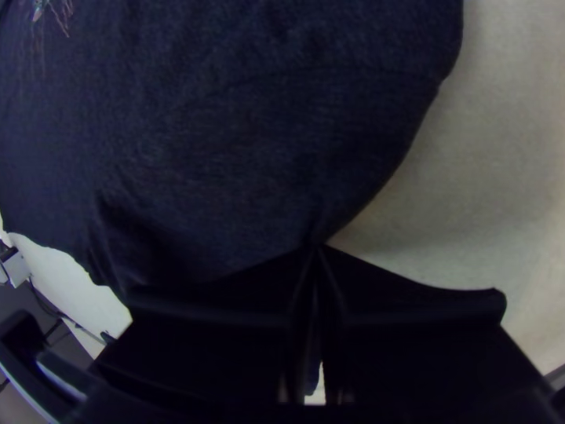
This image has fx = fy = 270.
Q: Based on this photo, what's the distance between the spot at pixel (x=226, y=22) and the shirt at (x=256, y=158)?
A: 2.1 inches.
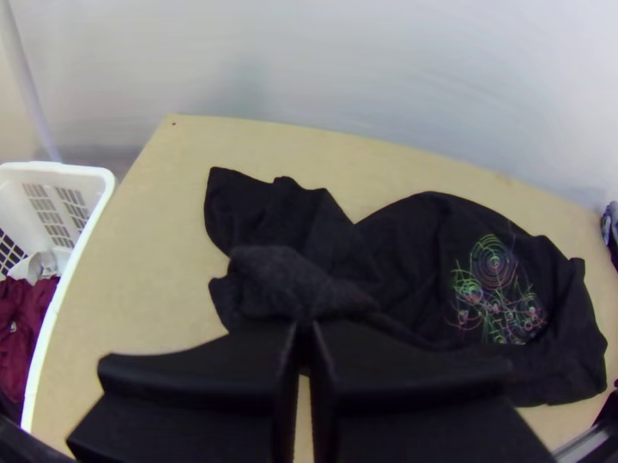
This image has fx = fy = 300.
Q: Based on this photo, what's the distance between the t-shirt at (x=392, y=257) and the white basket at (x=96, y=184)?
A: 17.1 inches.
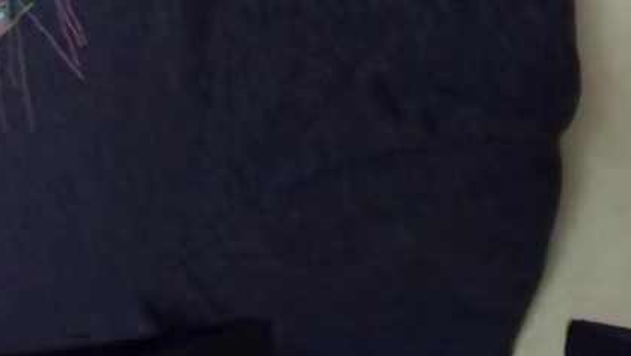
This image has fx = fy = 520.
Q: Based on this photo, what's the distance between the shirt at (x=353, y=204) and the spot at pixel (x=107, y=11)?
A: 5.7 inches.
